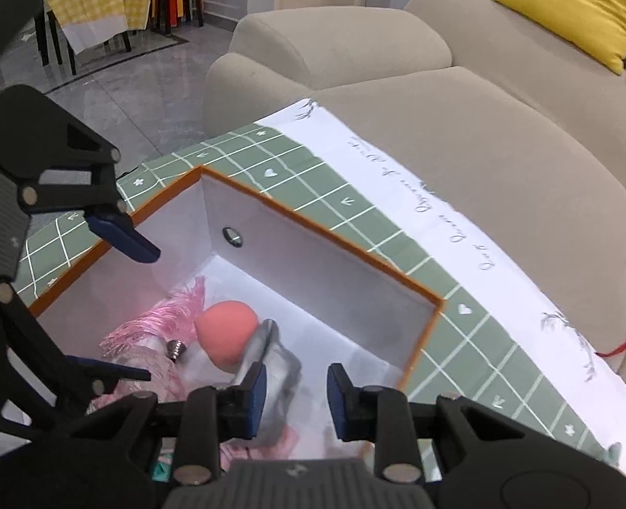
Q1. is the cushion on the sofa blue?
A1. No, it's yellow.

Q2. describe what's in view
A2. Black gripper fingers are over an open white box with an orange rim, holding a salmon-pink ball, shiny pink stringy material and a grey item, on a green checked cloth beside a beige sofa.

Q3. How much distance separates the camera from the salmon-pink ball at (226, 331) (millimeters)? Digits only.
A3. 261

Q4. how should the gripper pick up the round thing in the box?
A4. from above, with a gentle squeeze

